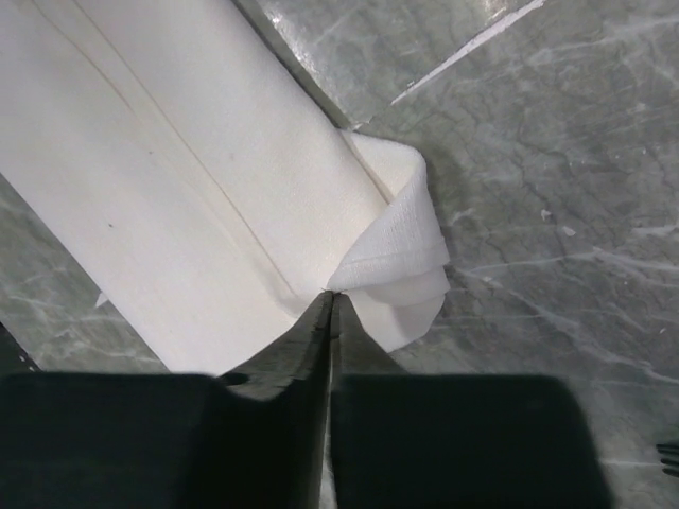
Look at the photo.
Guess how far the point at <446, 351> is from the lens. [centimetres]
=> 20.0
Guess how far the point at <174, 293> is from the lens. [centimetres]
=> 23.7
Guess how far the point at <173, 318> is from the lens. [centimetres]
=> 24.3
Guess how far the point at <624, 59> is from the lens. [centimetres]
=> 13.6
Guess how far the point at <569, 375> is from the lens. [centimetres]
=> 18.5
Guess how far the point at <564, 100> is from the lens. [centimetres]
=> 14.6
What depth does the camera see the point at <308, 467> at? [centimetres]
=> 6.8
